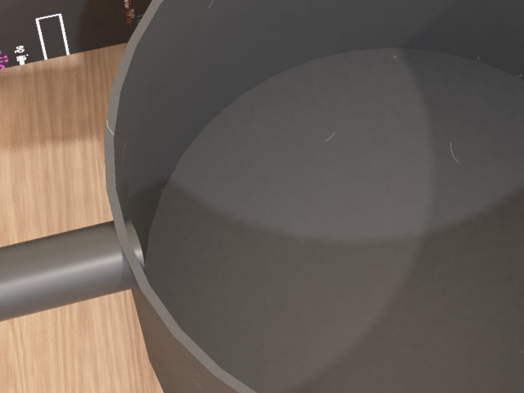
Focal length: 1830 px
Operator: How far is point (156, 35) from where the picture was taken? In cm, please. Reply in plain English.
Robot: The photo places point (156, 35) at a depth of 60.0 cm.
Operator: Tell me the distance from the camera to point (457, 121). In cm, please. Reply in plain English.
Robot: Seen from the camera, point (457, 121) lies at a depth of 69.7 cm.
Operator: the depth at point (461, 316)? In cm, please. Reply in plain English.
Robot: The distance between the lens and point (461, 316) is 66.5 cm.
